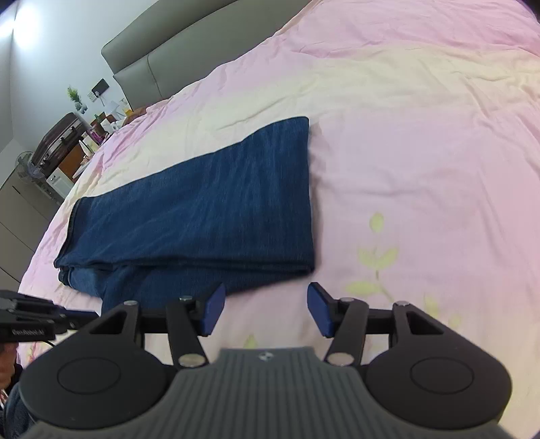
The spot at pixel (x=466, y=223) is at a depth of 0.157 metres.
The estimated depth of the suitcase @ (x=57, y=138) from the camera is 1.340 metres.
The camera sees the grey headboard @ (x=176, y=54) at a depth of 0.885 metres.
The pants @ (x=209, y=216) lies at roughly 0.278 metres from the camera.
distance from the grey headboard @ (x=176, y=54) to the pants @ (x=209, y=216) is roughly 1.021 metres
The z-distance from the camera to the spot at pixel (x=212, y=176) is 0.337 metres.
